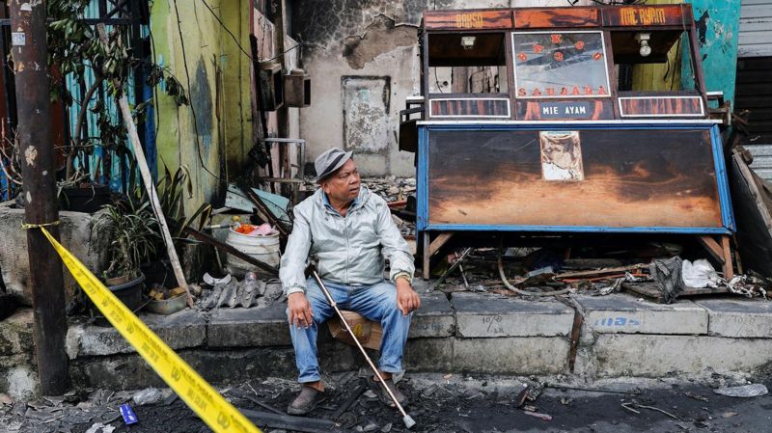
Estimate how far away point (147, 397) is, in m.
3.941
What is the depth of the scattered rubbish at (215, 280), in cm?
507.4
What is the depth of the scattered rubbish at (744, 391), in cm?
400.8
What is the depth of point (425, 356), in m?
4.234
